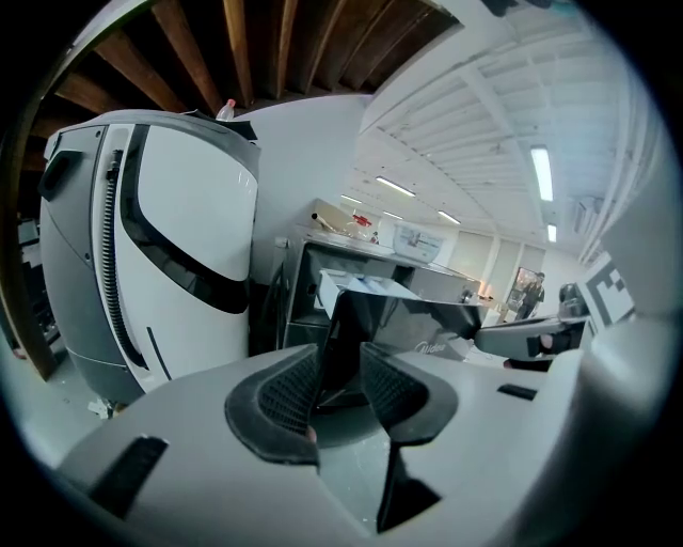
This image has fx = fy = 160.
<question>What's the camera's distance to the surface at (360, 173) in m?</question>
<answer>~3.58 m.</answer>
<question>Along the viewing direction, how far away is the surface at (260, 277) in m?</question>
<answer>~1.57 m.</answer>
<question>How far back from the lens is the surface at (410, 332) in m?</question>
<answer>~0.12 m.</answer>
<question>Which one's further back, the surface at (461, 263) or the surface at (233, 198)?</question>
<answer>The surface at (461, 263).</answer>
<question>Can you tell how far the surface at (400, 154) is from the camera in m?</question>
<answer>~2.28 m.</answer>
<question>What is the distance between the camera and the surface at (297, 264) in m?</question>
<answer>~0.23 m.</answer>
